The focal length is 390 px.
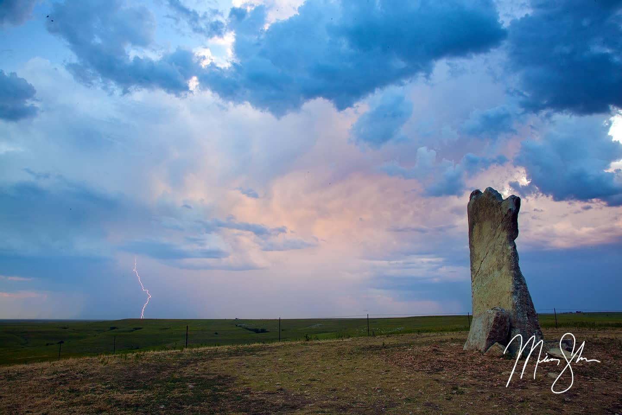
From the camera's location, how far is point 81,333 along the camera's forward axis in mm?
68750

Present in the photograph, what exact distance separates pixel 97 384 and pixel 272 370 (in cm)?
623

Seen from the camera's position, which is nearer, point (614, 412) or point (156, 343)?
point (614, 412)

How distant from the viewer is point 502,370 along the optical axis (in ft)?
43.2

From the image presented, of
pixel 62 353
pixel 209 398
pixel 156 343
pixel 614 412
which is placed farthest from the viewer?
pixel 156 343

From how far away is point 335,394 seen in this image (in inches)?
444

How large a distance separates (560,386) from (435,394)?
12.4 ft

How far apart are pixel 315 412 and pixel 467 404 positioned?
12.7ft

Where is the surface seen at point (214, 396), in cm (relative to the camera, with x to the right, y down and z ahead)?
(-285, 561, 1152)

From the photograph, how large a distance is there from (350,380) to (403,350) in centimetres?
637

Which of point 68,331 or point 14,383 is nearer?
point 14,383

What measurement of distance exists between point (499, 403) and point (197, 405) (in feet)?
25.9

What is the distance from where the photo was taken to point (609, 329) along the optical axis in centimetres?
2609

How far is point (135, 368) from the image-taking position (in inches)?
656

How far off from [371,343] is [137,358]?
1271cm

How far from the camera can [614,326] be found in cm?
2852

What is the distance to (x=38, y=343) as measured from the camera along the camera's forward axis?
56719 mm

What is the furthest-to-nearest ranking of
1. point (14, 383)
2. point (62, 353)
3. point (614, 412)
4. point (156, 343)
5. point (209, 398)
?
point (156, 343)
point (62, 353)
point (14, 383)
point (209, 398)
point (614, 412)

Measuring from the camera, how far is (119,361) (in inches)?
746

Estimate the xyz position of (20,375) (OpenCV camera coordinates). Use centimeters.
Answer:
(-1191, 689, 1590)

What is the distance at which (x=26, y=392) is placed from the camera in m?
12.6

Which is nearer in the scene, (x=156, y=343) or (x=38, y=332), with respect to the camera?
(x=156, y=343)

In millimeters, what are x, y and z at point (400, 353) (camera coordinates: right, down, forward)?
(4103, 6706, 17859)
